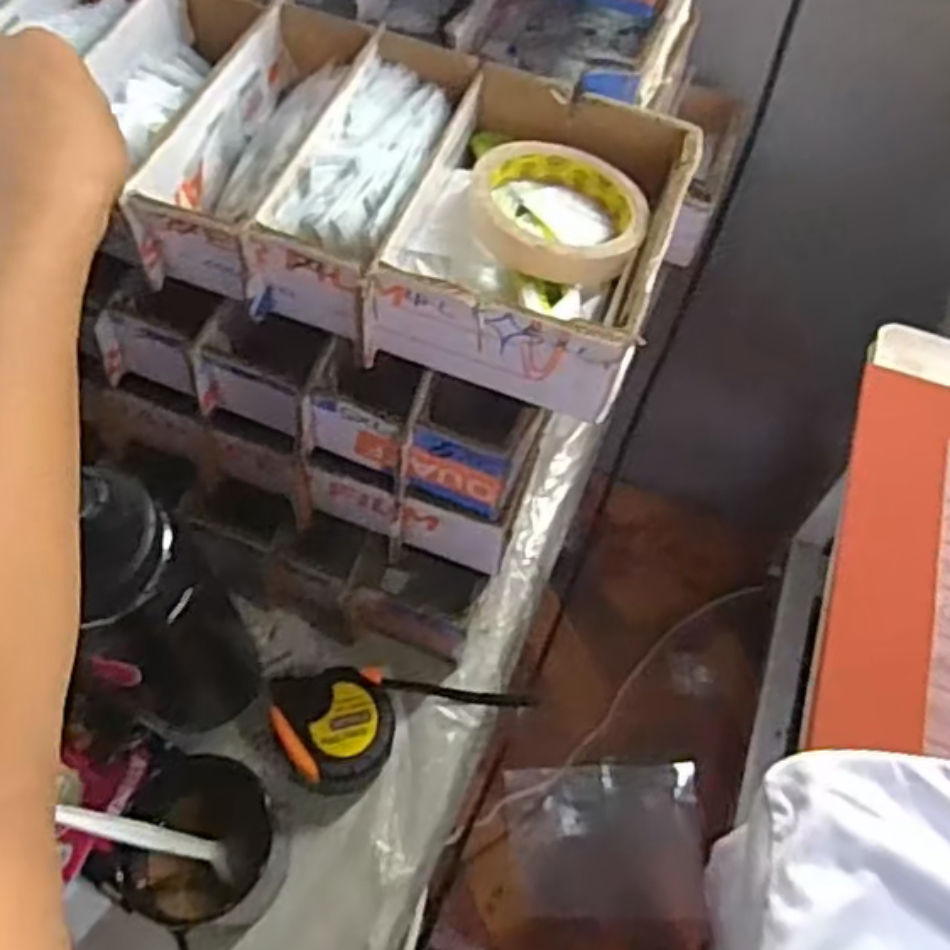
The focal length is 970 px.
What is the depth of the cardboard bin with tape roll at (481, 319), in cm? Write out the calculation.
Endpoints: (556, 87), (463, 382)
True span ≈ 16.5 cm
Apparent span = √((556 − 463)² + (382 − 87)²) = 309 px
Distance = focal length × true span ÷ apparent span = 970 × 16.5 ÷ 309 = 51.8 cm
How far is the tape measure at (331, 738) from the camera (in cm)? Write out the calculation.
Endpoints: (268, 727), (396, 727)
True span ≈ 8.1 cm
Apparent span = 396 − 268 = 128 px
Distance = focal length × true span ÷ apparent span = 970 × 8.1 ÷ 128 = 61.4 cm
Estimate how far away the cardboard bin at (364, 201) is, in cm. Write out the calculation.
Endpoints: (409, 39), (287, 319)
True span ≈ 16.5 cm
Apparent span = √((409 − 287)² + (319 − 39)²) = 305 px
Distance = focal length × true span ÷ apparent span = 970 × 16.5 ÷ 305 = 52.5 cm
